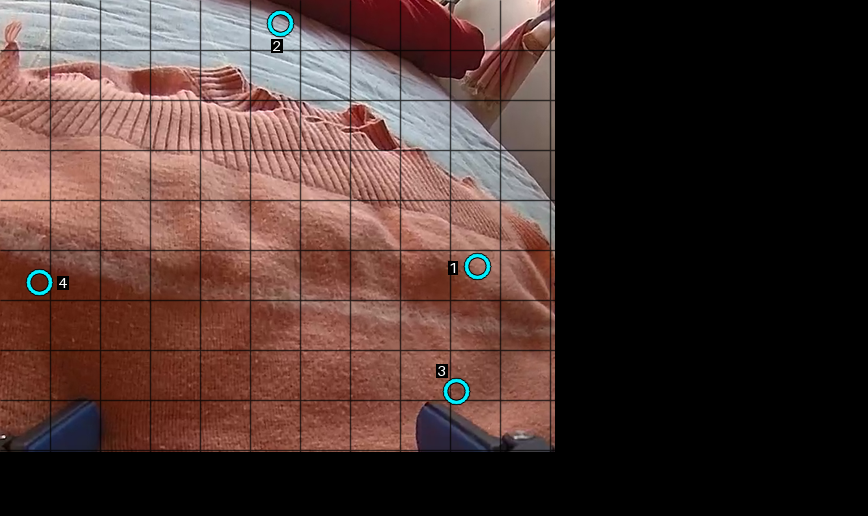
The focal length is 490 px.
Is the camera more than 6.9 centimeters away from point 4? yes
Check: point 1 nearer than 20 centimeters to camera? no
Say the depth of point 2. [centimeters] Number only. 66.5
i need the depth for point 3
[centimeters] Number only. 20.6
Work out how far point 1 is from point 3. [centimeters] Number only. 9.7
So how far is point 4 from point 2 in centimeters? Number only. 61.7
